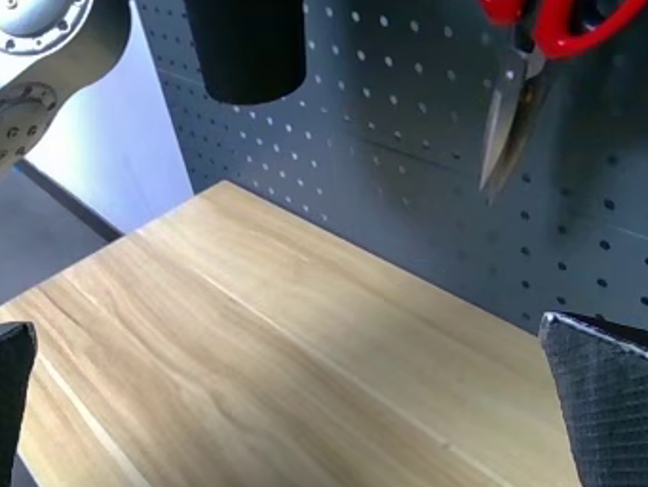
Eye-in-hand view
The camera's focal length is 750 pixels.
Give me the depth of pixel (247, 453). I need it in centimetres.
45.5 cm
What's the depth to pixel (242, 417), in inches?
18.9 in
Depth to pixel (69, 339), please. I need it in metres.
0.575 m
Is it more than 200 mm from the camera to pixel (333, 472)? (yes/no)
yes
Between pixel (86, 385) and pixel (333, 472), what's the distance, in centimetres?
20.4 cm
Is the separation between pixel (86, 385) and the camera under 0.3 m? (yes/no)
no
